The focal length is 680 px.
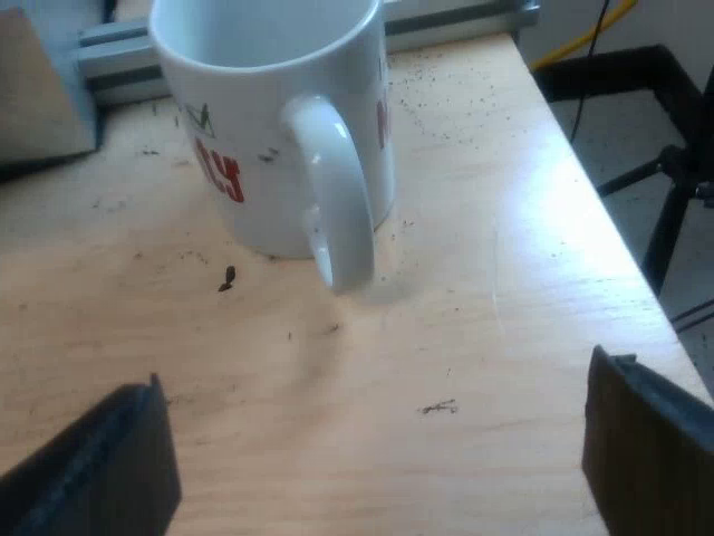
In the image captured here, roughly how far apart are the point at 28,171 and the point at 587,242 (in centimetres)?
27.2

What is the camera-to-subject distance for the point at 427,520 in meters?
0.221

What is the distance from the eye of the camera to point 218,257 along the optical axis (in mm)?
301

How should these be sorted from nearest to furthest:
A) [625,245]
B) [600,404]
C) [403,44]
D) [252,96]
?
[600,404] → [252,96] → [625,245] → [403,44]

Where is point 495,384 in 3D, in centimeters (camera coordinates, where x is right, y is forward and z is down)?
(4.7, 25.0, 3.8)

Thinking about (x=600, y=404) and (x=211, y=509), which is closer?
(x=600, y=404)

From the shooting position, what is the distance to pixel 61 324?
28.5 cm

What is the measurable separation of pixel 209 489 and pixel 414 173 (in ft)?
0.556

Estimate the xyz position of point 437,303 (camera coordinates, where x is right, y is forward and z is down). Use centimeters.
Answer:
(2.9, 27.5, 0.9)

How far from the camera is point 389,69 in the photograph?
375 mm

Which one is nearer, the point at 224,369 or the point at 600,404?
the point at 600,404

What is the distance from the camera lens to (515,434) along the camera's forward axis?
0.237m

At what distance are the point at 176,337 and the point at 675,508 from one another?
8.82 inches

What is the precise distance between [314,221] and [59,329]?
0.115m

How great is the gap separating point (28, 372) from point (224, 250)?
9.2cm

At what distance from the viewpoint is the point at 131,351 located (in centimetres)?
27.4

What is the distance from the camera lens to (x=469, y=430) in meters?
0.240

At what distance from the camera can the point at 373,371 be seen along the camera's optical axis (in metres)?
0.258

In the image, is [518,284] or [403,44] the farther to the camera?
[403,44]

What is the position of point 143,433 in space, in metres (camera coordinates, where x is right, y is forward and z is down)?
(-0.030, 0.093, 0.021)

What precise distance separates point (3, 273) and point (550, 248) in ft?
0.785

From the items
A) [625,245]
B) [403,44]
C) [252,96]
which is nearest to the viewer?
[252,96]

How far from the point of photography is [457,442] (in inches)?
9.33
